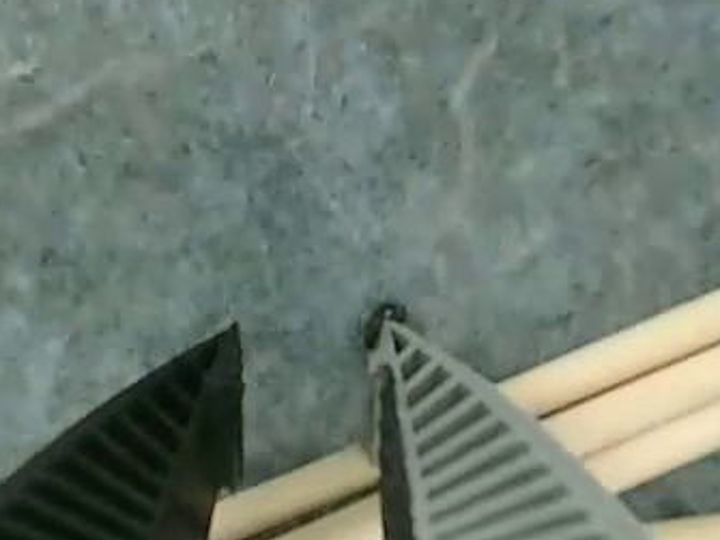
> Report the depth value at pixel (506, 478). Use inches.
Depth: 3.8 in.
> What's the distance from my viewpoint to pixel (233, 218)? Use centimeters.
It's 13.6 cm away.
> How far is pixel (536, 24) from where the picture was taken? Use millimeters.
Maybe 129 mm.
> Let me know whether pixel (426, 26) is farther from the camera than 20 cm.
nope
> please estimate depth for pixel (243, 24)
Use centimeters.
12.8 cm.
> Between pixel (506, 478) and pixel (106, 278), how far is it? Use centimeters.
The distance is about 6.8 cm.
